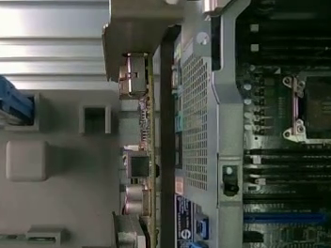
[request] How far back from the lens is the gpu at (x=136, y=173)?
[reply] approx. 150mm
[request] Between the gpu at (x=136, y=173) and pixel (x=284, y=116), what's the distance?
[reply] approx. 295mm
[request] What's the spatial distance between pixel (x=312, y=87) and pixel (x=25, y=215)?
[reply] approx. 334mm
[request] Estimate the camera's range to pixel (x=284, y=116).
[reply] approx. 411mm
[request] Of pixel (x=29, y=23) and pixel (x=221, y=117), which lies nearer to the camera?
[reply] pixel (x=221, y=117)
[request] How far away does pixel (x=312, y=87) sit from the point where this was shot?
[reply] approx. 418mm
